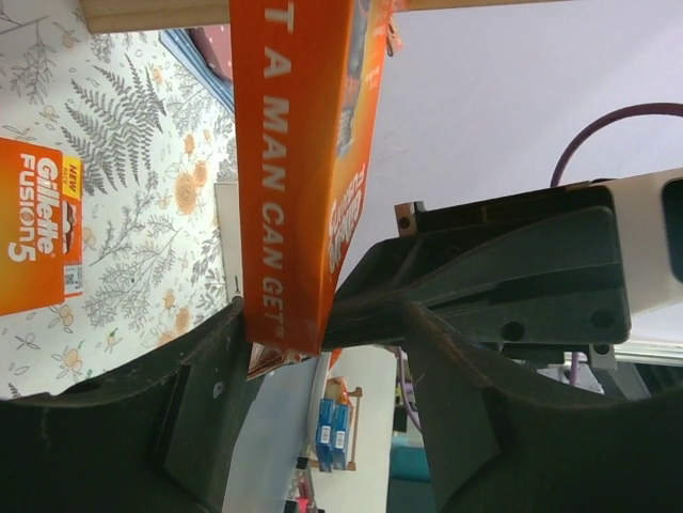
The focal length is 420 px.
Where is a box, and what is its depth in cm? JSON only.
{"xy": [326, 417], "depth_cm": 100.3}
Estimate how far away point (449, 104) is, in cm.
75.3
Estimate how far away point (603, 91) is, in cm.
69.3
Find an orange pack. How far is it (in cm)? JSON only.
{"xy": [41, 214], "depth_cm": 25.6}
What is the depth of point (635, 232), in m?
0.162
